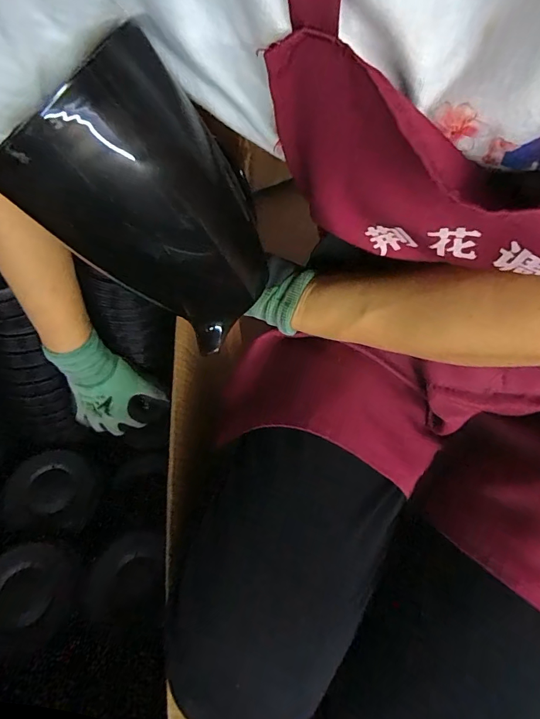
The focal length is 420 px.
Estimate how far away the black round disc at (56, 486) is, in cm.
54.6
